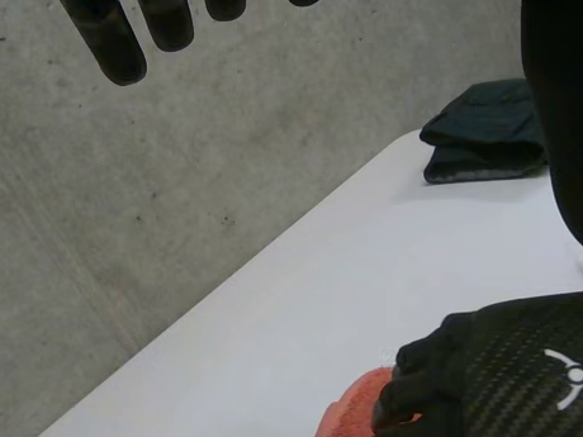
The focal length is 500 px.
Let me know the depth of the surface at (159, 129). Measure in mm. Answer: 713 mm
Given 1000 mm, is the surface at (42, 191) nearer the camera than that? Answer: yes
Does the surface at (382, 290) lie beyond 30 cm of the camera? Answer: yes
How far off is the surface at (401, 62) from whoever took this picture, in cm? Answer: 100.8 cm
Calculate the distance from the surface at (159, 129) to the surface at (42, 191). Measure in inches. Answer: 6.8 in
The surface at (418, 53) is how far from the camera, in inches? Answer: 41.0 in
